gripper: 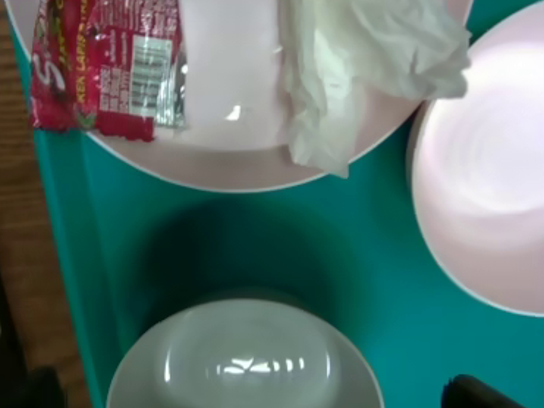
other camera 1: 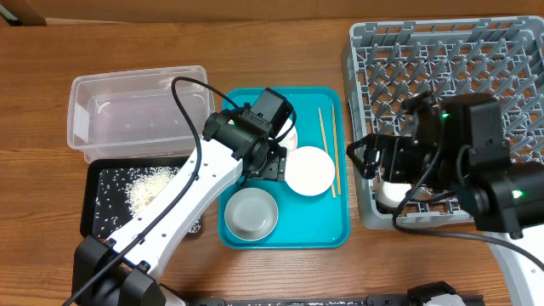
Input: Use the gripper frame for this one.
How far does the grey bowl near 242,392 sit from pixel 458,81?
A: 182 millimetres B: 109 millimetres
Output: A: 182 millimetres
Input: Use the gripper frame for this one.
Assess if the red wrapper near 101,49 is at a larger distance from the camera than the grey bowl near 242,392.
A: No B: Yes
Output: A: No
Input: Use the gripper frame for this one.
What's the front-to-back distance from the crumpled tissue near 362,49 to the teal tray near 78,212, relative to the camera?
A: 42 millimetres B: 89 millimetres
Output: A: 42 millimetres
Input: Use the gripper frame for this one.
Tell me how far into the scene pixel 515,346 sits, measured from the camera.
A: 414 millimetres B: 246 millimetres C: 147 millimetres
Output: B: 246 millimetres
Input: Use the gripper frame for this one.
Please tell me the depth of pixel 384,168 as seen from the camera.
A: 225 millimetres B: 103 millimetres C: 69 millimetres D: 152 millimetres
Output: A: 225 millimetres
